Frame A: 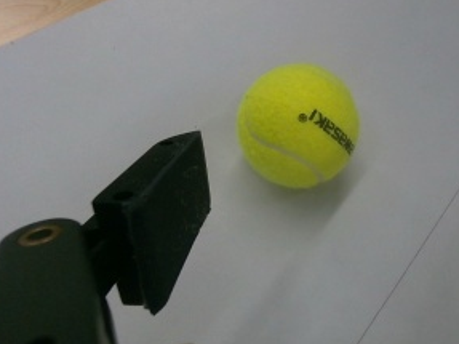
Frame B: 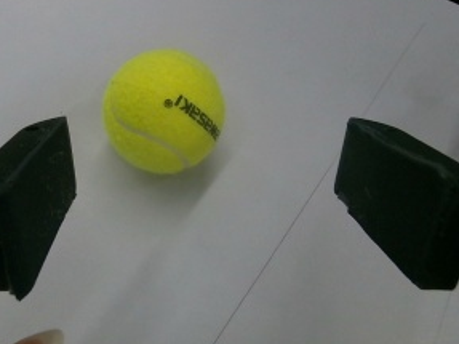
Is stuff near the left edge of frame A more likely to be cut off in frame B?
yes
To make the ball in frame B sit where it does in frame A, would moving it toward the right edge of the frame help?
yes
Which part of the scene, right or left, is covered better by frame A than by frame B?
left
